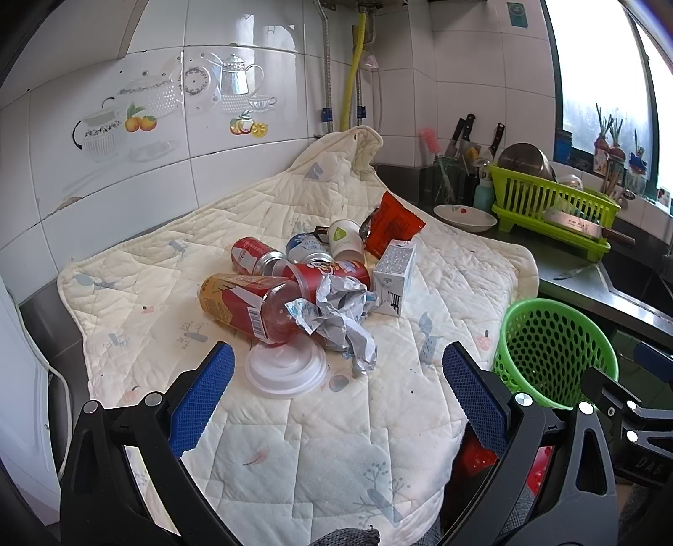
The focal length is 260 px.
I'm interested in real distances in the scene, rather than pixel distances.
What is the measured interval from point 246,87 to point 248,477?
2.140 feet

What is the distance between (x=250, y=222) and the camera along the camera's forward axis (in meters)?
0.52

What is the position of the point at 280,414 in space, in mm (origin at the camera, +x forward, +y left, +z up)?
(219, 56, -138)

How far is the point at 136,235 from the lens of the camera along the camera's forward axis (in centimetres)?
36.6

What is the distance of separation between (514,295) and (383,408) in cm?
36.7

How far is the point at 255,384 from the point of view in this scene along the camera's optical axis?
0.791 ft

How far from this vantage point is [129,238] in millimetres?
356

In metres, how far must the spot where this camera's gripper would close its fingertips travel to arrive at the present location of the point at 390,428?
0.14

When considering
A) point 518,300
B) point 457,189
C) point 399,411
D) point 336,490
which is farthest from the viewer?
point 457,189

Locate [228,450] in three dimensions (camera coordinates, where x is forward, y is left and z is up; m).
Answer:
(0.179, 0.100, -0.163)

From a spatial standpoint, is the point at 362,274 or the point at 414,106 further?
the point at 414,106

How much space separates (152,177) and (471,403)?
1.740ft

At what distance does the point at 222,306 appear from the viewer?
28.6 cm

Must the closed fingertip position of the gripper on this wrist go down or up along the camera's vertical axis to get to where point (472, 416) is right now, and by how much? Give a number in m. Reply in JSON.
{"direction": "down", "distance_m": 0.018}

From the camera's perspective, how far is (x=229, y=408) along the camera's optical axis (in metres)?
0.22

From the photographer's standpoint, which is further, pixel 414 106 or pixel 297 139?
pixel 414 106

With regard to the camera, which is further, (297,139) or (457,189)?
(457,189)

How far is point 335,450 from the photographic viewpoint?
18.7cm

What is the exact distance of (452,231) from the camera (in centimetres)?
57.5

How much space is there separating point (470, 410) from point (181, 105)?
0.57 meters

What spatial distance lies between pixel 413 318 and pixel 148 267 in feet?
1.48

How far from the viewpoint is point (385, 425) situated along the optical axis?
8.15 inches

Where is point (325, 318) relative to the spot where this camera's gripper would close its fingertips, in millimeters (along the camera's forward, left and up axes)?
(105, 12, -9)

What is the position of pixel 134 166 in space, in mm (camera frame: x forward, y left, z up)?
(324, 361, 185)

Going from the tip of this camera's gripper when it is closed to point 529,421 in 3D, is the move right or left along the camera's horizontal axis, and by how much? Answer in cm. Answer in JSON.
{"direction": "right", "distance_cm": 5.7}

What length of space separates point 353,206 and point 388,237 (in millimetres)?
246

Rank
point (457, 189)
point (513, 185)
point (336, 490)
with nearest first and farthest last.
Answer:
point (336, 490), point (513, 185), point (457, 189)
